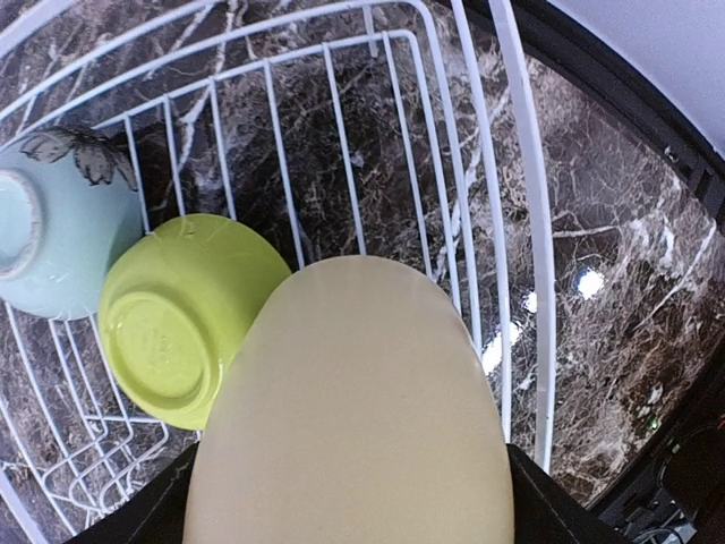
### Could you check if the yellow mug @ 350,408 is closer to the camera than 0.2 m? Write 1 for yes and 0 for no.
1

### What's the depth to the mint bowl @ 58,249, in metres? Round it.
Somewhere near 0.15 m.

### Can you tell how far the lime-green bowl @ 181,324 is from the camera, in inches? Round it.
Roughly 6 in from the viewpoint.

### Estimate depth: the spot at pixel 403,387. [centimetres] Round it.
8 cm or so.

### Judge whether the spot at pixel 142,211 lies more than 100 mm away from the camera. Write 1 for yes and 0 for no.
1

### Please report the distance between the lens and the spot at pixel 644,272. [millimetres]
Maybe 191 mm.

